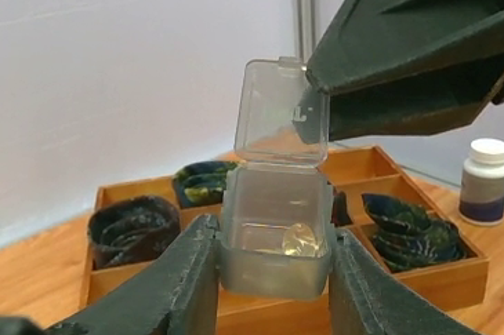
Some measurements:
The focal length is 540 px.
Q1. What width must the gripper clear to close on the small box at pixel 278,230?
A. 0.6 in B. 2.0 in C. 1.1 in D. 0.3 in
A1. C

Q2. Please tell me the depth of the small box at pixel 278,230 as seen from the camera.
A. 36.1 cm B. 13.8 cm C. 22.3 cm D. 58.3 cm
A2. B

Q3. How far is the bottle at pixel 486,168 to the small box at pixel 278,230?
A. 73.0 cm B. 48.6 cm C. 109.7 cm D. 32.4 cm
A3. B

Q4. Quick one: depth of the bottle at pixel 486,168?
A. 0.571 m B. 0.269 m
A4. A

